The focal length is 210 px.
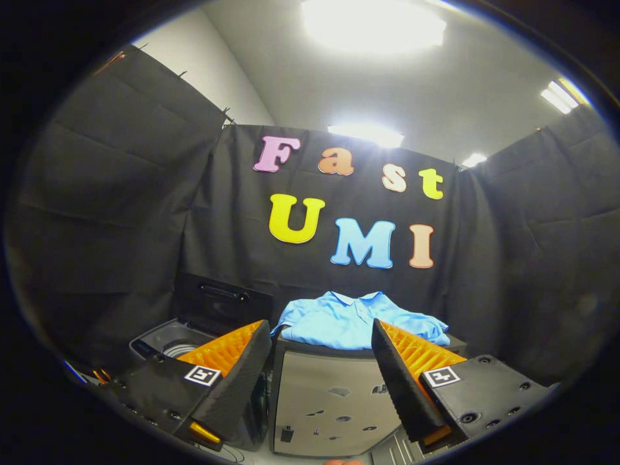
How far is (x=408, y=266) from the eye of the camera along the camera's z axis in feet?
3.689

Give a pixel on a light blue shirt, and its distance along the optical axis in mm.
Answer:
(354, 320), 433 mm

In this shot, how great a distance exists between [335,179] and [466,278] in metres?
1.053

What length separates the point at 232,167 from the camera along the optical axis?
1.235m

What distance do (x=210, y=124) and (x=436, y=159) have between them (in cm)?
164.5

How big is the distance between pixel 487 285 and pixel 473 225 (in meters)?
0.446

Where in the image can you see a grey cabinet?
[328,400]

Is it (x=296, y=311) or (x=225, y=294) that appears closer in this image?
(x=296, y=311)

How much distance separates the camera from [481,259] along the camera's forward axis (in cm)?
87.1

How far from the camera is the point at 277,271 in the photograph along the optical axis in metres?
1.179

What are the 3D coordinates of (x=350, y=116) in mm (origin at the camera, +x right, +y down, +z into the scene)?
(494, -1774, 2379)

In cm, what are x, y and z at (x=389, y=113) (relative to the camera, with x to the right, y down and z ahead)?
(96.1, -174.2, 214.2)

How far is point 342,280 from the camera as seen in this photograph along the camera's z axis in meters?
1.150

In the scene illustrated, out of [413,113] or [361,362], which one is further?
[413,113]

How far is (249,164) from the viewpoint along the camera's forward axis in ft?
4.147

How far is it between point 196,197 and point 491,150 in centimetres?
370.6

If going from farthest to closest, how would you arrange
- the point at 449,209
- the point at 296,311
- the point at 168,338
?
the point at 449,209, the point at 168,338, the point at 296,311

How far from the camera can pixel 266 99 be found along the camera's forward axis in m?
2.189

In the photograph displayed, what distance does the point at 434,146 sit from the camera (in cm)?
253.8

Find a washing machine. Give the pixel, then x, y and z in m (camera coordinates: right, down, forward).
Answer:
(170,339), at (-0.493, 0.406, 0.514)
